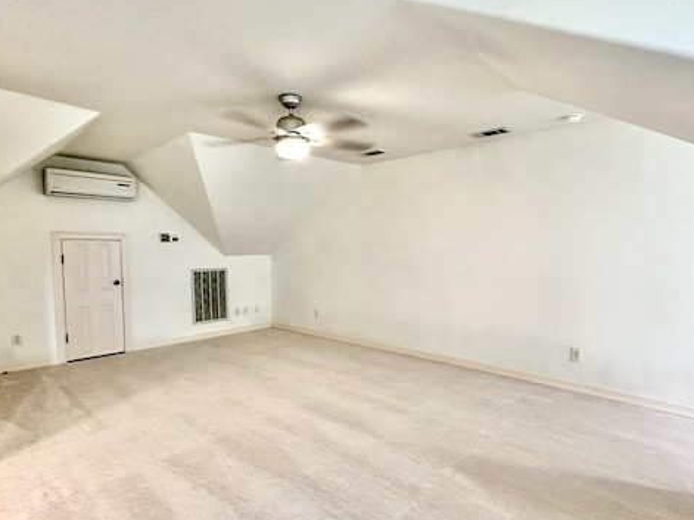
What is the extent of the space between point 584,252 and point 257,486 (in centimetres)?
351

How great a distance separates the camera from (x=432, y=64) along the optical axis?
102 inches

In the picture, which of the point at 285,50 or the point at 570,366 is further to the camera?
the point at 570,366

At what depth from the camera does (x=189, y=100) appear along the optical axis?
3.34 m

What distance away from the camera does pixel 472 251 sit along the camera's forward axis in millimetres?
4684

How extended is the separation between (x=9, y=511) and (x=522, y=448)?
3136 millimetres

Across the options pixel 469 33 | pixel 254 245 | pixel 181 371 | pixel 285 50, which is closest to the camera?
pixel 469 33

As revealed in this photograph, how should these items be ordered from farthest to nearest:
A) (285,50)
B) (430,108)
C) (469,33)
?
1. (430,108)
2. (285,50)
3. (469,33)

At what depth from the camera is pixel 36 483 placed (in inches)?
96.6

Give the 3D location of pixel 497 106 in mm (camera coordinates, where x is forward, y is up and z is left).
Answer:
(3366, 1265, -1256)

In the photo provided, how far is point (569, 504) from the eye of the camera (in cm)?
216

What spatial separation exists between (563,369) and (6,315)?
609cm

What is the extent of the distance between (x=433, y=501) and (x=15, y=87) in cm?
402

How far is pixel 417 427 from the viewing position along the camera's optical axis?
3132 mm

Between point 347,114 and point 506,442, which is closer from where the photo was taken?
point 506,442

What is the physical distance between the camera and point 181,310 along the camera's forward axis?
6.19 metres

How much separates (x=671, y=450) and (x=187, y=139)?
5.01 m

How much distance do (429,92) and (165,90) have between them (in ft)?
6.47

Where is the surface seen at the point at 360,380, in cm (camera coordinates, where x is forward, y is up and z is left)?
(431, -131, -15)

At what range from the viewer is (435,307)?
5.06 m

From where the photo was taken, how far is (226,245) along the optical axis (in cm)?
633

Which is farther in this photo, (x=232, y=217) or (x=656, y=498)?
(x=232, y=217)

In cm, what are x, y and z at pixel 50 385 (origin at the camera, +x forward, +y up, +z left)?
(426, -131, 307)
